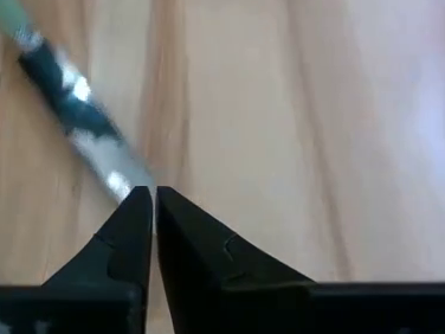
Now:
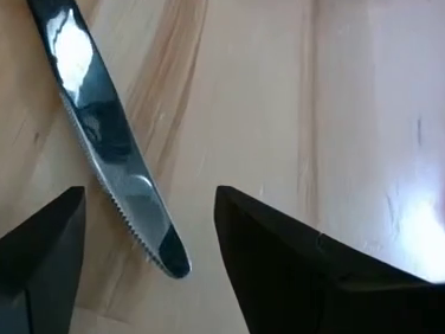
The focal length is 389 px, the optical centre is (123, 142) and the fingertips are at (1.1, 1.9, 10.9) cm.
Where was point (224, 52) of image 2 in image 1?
[211, 60]
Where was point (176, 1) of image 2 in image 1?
[156, 27]
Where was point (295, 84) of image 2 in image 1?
[282, 65]
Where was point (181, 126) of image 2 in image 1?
[189, 141]
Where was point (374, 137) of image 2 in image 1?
[367, 87]
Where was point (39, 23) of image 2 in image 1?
[47, 93]
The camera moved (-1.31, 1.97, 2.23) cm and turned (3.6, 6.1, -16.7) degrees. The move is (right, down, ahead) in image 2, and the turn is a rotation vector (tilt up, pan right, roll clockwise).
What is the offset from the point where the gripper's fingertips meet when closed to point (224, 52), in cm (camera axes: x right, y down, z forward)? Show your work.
In image 1: (211, 60)
Lens distortion: small
Without the rotation = (211, 60) rotated by (-3.6, -6.1, 16.7) degrees = (184, 108)
Disparity in y = 108 - 52 = 56 px
Pixels from centre = 108 - 142 = -34 px
Depth = (focal length × move down - pixels from centre × move ahead) / disparity = (389 × 1.97 - (-34) × 2.23) / 56 = (766.33 - (-75.82)) / 56 = 842.15 / 56 = 15.0 cm
Right of the camera = (x - centre x) × depth / focal length = (224 - 123) × 15.0 / 389 = 3.9 cm
Down from the camera = (y - centre y) × depth / focal length = (52 - 142) × 15.0 / 389 = -3.5 cm
From the fingertips = (right, down, depth) - fingertips = (3.9, -3.5, 15.0) - (1.1, 1.9, 10.9) = (2.8, -5.4, 4.1) cm
Between the fingers? no
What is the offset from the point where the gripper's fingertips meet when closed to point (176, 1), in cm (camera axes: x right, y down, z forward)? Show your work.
In image 1: (156, 27)
Lens distortion: small
Without the rotation = (156, 27) rotated by (-3.6, -6.1, 16.7) degrees = (142, 62)
Disparity in y = 62 - 1 = 61 px
Pixels from centre = 62 - 142 = -80 px
Depth = (focal length × move down - pixels from centre × move ahead) / disparity = (389 × 1.97 - (-80) × 2.23) / 61 = (766.33 - (-178.4)) / 61 = 944.73 / 61 = 15.5 cm
Right of the camera = (x - centre x) × depth / focal length = (176 - 123) × 15.5 / 389 = 2.1 cm
Down from the camera = (y - centre y) × depth / focal length = (1 - 142) × 15.5 / 389 = -5.6 cm
From the fingertips = (right, down, depth) - fingertips = (2.1, -5.6, 15.5) - (1.1, 1.9, 10.9) = (1.0, -7.5, 4.6) cm
Between the fingers? no
